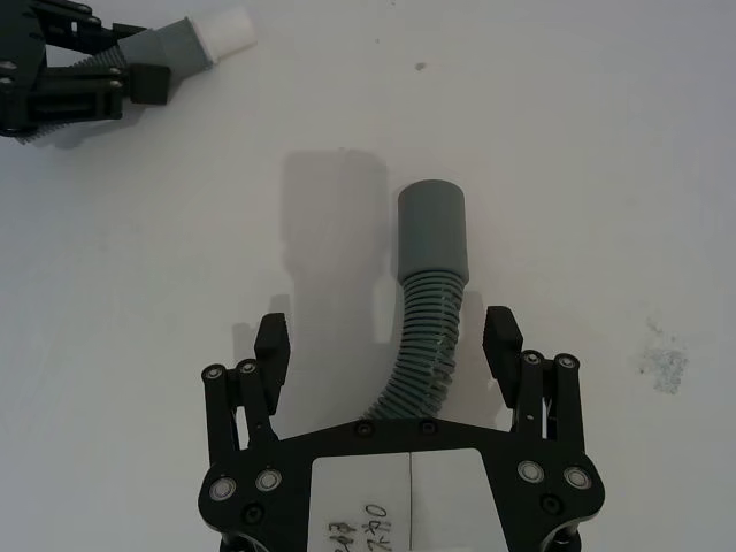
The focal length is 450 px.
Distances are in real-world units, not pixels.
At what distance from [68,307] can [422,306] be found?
0.175 metres

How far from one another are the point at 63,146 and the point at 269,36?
132 mm

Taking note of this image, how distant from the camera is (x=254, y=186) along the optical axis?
0.756 feet

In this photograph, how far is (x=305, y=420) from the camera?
0.600ft

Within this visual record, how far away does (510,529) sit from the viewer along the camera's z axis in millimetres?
95

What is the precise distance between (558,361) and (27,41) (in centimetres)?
24.6

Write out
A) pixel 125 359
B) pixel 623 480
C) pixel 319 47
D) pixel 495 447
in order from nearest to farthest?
pixel 495 447
pixel 623 480
pixel 125 359
pixel 319 47

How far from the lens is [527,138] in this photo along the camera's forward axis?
0.215 metres

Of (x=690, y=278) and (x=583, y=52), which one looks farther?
(x=583, y=52)

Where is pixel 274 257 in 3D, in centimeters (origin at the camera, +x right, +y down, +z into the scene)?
(-4.4, -0.9, 21.3)

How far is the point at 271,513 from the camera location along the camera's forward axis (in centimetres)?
9.9

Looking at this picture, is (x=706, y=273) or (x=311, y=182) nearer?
(x=706, y=273)

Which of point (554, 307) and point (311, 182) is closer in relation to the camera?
point (554, 307)

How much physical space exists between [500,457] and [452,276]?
0.222ft

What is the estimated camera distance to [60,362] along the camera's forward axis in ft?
0.683

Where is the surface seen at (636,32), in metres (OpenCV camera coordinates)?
(0.138, -0.124, 0.229)

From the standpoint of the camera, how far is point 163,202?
0.760ft

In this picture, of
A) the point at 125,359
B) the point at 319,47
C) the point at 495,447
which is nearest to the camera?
the point at 495,447

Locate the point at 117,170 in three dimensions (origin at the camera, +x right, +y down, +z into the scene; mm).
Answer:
(-133, -56, 240)

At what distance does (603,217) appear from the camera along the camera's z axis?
0.636 feet

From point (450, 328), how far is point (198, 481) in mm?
120

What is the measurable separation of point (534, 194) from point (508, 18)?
11.3cm

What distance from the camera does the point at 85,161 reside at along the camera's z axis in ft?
0.798
